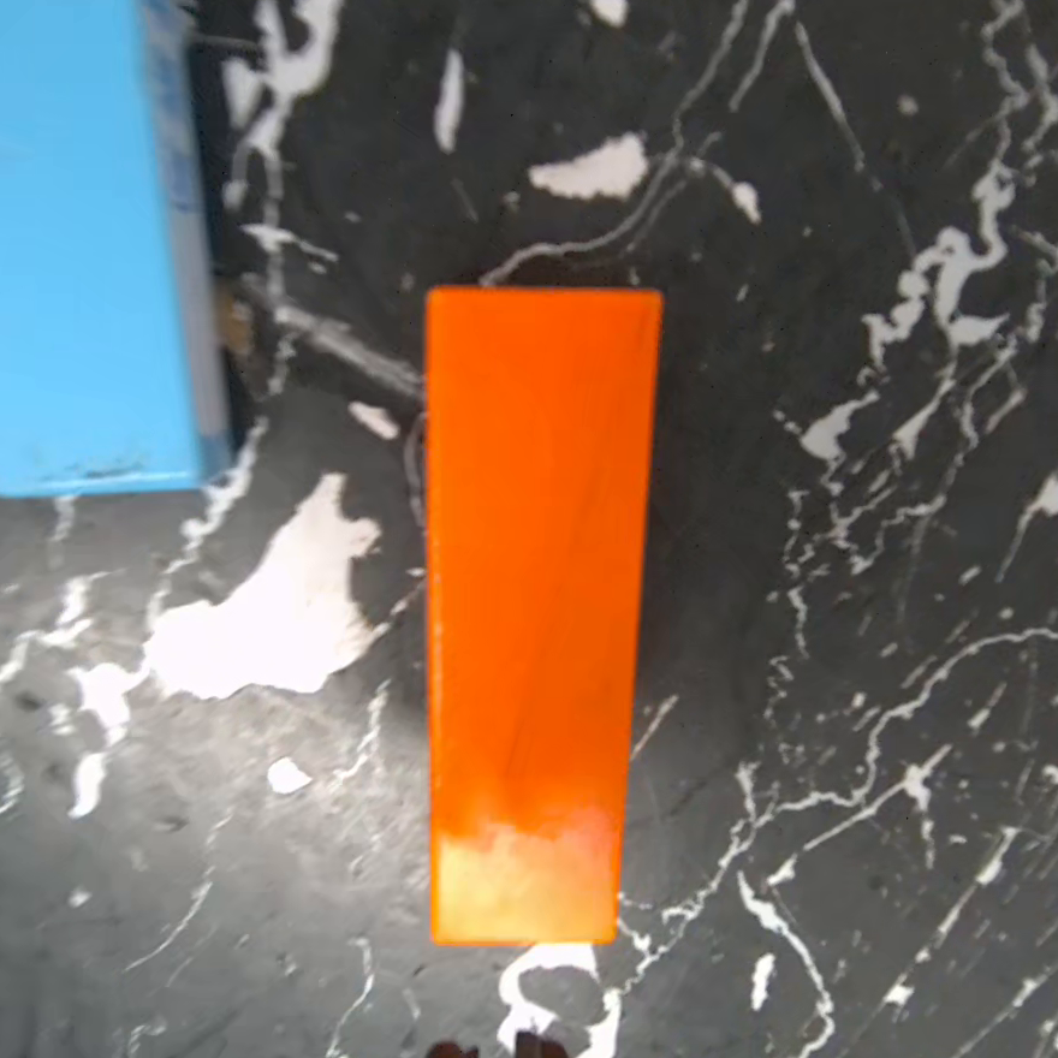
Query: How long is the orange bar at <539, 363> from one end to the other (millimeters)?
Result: 84mm.
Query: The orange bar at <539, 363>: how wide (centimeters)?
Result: 2.8cm.
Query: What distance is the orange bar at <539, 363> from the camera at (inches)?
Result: 3.9in.
